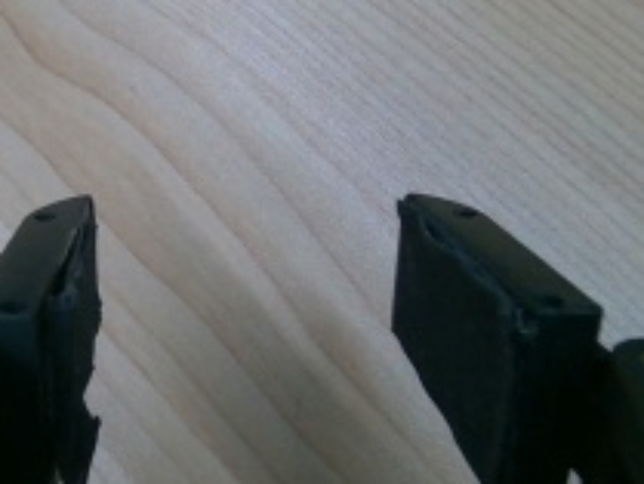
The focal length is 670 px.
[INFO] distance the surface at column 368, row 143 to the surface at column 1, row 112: 0.081 metres
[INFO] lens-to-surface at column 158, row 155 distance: 0.139 metres
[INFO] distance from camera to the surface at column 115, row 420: 0.124 metres
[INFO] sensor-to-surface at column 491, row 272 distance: 0.081 metres
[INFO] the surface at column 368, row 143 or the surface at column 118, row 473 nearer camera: the surface at column 118, row 473
